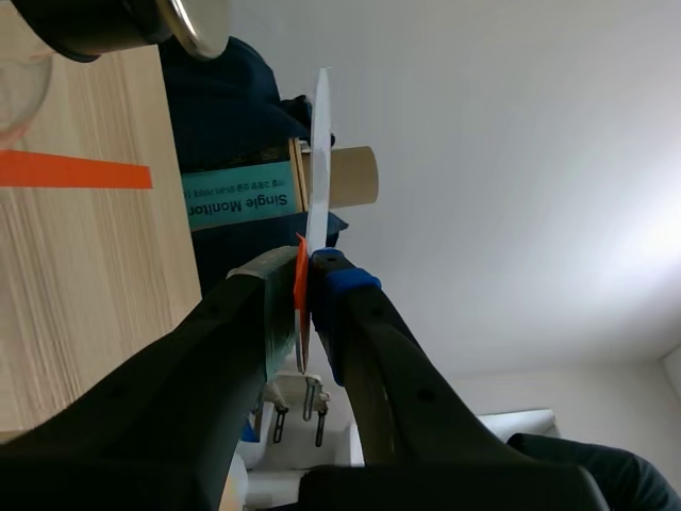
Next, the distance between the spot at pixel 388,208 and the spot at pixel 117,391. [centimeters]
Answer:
119.5 centimeters
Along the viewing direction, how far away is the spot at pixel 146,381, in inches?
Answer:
2.5 inches
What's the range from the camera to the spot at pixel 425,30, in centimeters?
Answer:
83.6 centimeters
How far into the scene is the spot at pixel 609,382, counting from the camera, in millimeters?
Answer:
2327 millimeters
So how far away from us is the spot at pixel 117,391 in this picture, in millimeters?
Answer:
62 millimeters
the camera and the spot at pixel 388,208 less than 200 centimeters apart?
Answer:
Yes
